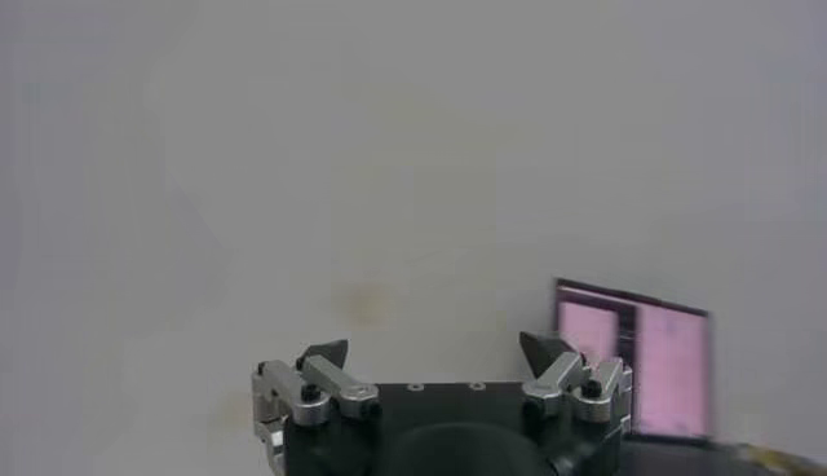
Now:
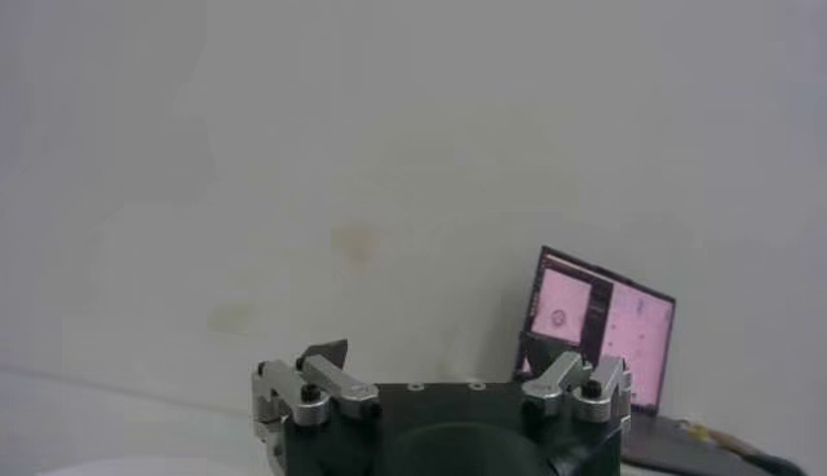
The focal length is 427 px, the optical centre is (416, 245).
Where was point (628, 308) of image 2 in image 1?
[657, 331]
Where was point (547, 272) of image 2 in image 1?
[565, 306]
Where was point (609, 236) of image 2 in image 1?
[624, 254]
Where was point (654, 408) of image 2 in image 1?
[705, 437]
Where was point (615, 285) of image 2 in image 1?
[640, 307]
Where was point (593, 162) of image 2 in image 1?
[595, 179]
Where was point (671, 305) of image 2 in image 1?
[703, 320]
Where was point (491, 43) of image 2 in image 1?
[469, 72]
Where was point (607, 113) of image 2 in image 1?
[602, 125]
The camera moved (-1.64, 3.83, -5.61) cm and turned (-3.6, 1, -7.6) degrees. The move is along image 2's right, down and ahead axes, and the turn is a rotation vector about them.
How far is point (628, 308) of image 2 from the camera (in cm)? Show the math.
Same point in image 1: (657, 331)
Lens distortion: small
Corrected for the turn = (657, 331) rotated by (3.6, -1, 7.6) degrees = (633, 333)
Shift in y = 333 - 308 = 25 px
Pixels from centre = 333 - 245 = 88 px
Depth = (focal length * move down - pixels from centre * move ahead) / shift = (427 * 3.83 - 88 * (-5.61)) / 25 = (1635.41 - (-493.68)) / 25 = 2129.09 / 25 = 85.2 cm
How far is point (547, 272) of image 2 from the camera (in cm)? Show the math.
Same point in image 1: (565, 306)
Lens distortion: small
Corrected for the turn = (565, 306) rotated by (3.6, -1, 7.6) degrees = (548, 297)
Shift in y = 297 - 272 = 25 px
Pixels from centre = 297 - 245 = 52 px
Depth = (focal length * move down - pixels from centre * move ahead) / shift = (427 * 3.83 - 52 * (-5.61)) / 25 = (1635.41 - (-291.72)) / 25 = 1927.13 / 25 = 77.1 cm
